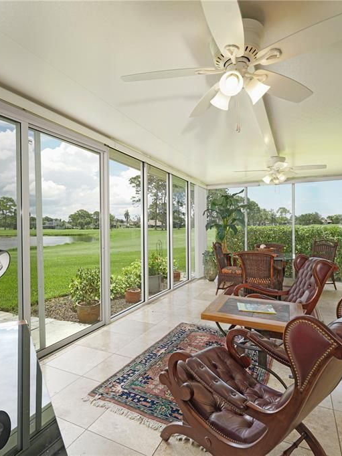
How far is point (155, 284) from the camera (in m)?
5.45
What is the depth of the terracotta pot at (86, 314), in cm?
371.5
